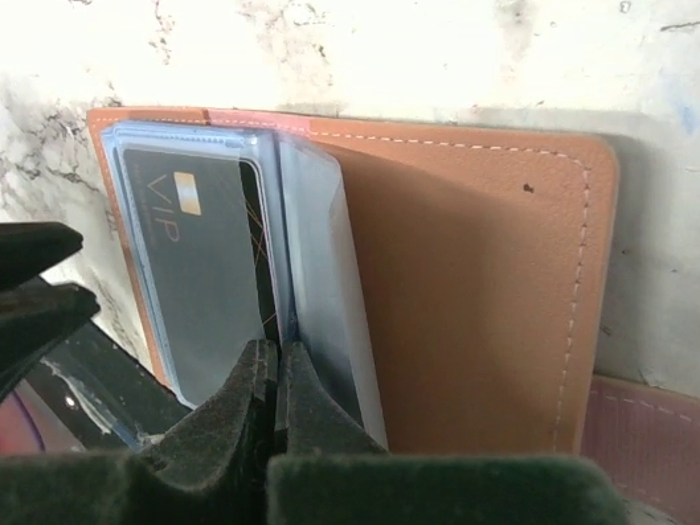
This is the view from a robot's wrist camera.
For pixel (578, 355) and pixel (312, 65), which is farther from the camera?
pixel (312, 65)
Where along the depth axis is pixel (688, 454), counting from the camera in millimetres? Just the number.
93
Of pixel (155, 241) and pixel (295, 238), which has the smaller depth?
pixel (295, 238)
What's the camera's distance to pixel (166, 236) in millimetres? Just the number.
161
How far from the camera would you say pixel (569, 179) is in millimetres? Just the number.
89
